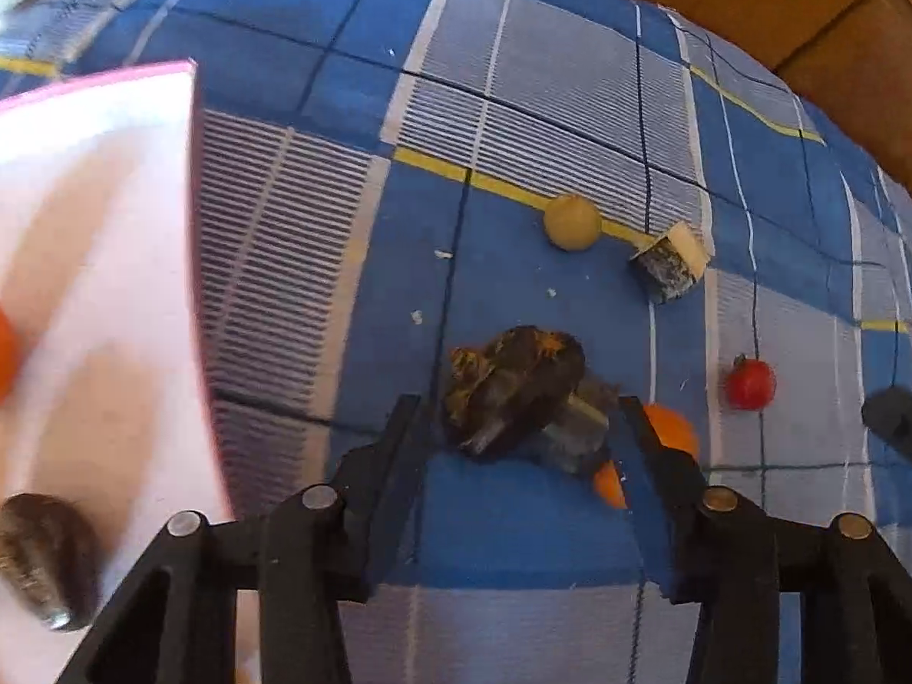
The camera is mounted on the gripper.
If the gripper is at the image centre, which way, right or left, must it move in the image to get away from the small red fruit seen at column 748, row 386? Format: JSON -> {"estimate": "left"}
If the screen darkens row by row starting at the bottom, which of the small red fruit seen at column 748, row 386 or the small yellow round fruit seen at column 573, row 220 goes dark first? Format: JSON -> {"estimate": "the small red fruit"}
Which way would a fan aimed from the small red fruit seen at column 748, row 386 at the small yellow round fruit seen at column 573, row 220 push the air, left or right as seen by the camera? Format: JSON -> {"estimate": "left"}
